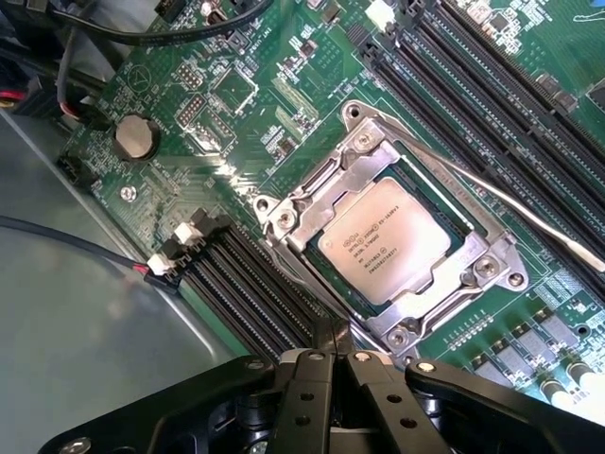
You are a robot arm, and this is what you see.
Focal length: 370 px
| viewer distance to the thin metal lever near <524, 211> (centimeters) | 12 |
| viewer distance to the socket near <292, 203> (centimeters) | 16 |
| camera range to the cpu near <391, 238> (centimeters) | 15 |
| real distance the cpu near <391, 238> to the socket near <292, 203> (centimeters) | 4 |
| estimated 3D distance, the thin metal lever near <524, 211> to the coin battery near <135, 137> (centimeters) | 16 |
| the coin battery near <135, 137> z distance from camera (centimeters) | 17 |
